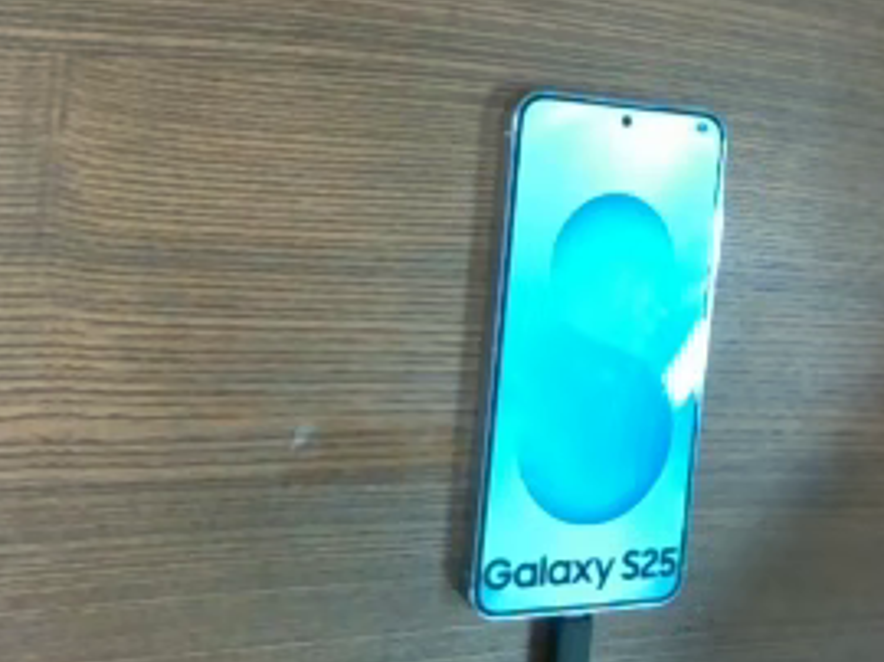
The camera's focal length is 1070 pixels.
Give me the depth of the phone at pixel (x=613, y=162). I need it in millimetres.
300 mm, roughly.
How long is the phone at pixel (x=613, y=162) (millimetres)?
Probably 145 mm.
